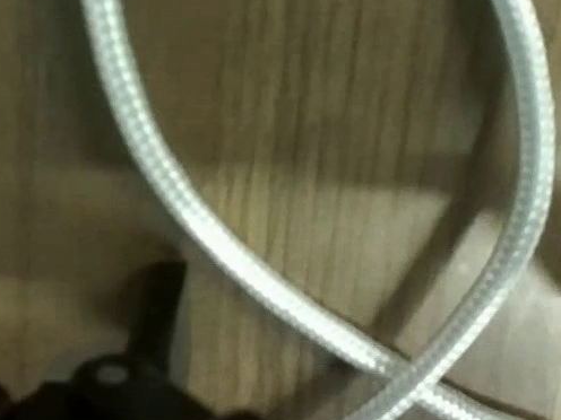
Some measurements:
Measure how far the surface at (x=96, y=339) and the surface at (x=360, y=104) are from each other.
I get 6.9 cm.
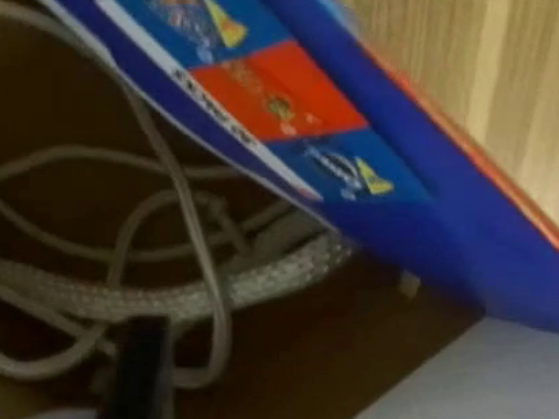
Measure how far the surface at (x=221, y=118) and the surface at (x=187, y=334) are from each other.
I get 20.1 cm.
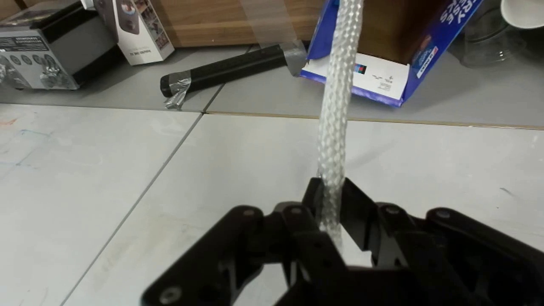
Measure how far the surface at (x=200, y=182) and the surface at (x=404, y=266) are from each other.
I get 40.3 cm.
